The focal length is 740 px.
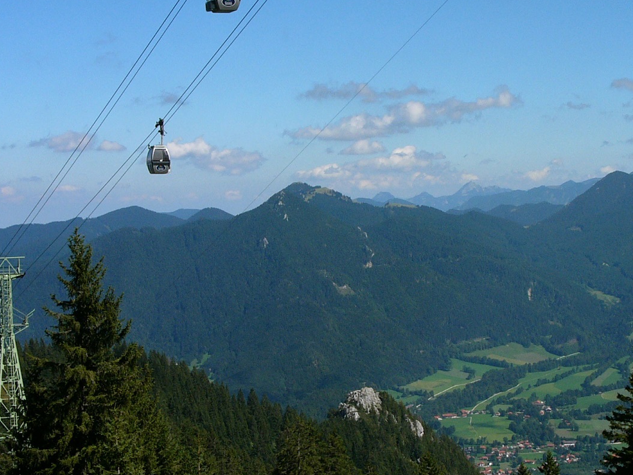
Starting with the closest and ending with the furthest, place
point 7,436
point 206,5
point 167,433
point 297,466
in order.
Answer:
point 206,5 < point 7,436 < point 167,433 < point 297,466

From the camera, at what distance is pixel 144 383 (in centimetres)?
2909

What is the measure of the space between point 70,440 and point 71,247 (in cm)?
763

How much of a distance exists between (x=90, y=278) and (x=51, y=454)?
6.45 m

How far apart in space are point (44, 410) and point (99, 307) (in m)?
4.12

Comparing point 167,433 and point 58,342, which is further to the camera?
point 167,433

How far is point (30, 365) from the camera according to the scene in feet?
96.9

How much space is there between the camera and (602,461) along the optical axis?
3228 cm

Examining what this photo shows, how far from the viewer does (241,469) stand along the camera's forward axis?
78643 millimetres

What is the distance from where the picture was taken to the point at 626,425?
3533 cm

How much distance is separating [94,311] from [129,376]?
277 cm

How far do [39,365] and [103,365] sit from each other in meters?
2.80

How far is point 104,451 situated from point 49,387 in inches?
139

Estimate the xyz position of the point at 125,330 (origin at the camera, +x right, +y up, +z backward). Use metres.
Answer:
(-7.38, -3.66, -29.32)

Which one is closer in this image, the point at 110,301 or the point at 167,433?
the point at 110,301

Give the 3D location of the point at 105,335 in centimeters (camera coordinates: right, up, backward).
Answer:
(-795, -372, -2858)

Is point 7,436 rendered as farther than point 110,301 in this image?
Yes

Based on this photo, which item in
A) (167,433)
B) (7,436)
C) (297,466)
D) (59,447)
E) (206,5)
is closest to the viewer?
(206,5)

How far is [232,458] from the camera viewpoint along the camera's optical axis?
76.6m

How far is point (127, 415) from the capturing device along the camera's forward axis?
28.0m

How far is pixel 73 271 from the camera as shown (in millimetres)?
28607

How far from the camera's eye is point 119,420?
26.5 metres

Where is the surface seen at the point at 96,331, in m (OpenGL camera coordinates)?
(-8.26, -3.57, -28.53)
